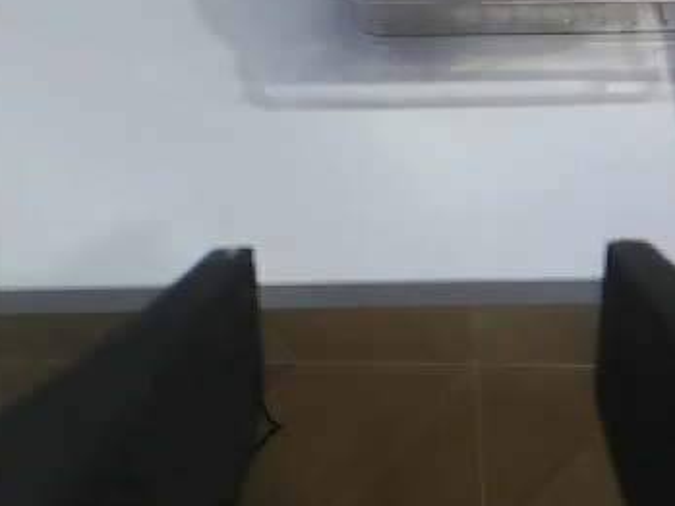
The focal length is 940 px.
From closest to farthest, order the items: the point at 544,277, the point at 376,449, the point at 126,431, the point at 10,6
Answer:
the point at 126,431 < the point at 544,277 < the point at 10,6 < the point at 376,449

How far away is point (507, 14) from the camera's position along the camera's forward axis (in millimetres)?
322

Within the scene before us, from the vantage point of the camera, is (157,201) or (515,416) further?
(515,416)

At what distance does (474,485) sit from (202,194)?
0.81 metres

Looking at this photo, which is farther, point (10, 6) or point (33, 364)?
point (33, 364)

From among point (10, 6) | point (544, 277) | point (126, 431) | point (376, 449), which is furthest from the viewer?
point (376, 449)

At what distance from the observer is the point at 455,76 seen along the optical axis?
329 mm

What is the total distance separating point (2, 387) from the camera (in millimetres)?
1106

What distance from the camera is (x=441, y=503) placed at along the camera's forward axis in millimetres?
1037

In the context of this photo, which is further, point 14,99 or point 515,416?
point 515,416

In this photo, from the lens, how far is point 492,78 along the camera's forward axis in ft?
1.08

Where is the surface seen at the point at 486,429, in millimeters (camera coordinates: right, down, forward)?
(165, 193, 1067)

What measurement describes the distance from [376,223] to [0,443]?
0.754ft

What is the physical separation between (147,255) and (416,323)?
0.84 m

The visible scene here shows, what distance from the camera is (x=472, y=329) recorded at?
1.12m

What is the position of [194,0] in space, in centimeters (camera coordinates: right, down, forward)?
(-5.2, -9.2, 34.3)

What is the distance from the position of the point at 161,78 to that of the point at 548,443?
0.83 m

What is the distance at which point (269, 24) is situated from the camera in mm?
339

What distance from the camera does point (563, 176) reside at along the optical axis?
31.0 cm

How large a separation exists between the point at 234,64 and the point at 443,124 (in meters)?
0.08

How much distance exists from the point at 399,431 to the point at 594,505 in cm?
22.1

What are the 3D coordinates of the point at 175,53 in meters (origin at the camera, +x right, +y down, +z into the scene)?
(-0.057, -0.070, 0.333)

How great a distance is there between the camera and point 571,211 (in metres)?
0.30
